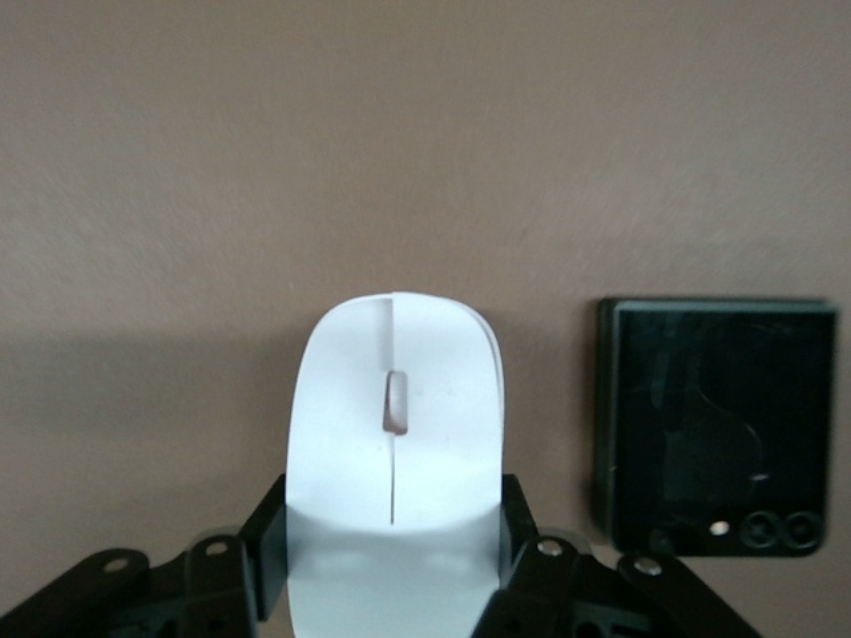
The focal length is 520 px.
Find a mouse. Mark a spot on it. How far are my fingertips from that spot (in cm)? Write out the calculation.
Where the fingertips would meet: at (397, 519), depth: about 16.4 cm
Mouse: at (394, 451), depth: about 12.8 cm
Forward = object depth - fingertip depth = 12.8 - 16.4 = -3.6 cm
Right of the fingertips: about 0.2 cm
Down from the fingertips: about -3.1 cm
Straight-line distance = sqrt(forward^2 + right^2 + down^2) = sqrt((-3.6)^2 + 0.2^2 + (-3.1)^2) = 4.8 cm
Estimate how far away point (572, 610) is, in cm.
9.9
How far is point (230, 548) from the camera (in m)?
0.11
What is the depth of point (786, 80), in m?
0.17
